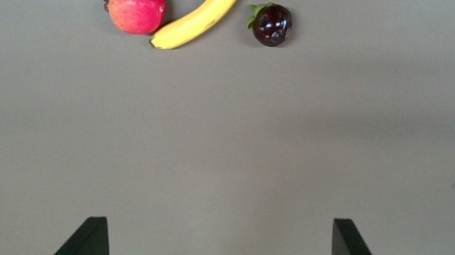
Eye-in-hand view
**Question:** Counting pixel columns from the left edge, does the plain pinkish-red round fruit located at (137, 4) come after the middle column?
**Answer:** No

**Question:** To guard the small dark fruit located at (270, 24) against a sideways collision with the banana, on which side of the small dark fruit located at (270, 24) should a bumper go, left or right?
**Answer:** Left

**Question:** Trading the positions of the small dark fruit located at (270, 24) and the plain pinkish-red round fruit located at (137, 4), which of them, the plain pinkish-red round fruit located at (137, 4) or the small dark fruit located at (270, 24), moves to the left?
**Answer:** The small dark fruit

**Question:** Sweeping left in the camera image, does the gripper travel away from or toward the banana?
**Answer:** Toward

